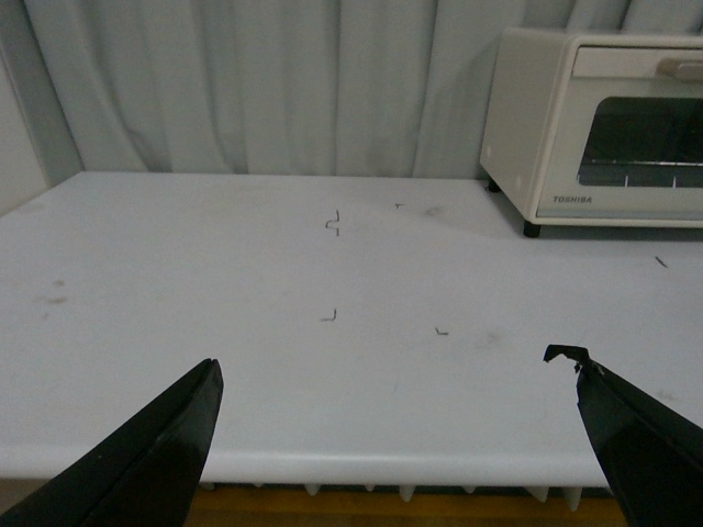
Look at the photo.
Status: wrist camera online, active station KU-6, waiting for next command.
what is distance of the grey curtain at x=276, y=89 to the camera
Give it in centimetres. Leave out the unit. 61
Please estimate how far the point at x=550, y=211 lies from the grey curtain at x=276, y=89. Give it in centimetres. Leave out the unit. 40
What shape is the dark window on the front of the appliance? A rectangle with rounded corners
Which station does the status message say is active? The active station is KU-6.
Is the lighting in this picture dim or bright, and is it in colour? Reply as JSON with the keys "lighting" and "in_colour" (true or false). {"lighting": "dim", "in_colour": true}
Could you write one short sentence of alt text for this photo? A Toshiba toaster oven sits at the right of a marked white tabletop in front of a pale curtain, with two black gripper fingers in the foreground.
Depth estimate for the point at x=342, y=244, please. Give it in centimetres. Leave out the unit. 52
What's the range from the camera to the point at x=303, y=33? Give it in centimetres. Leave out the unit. 57
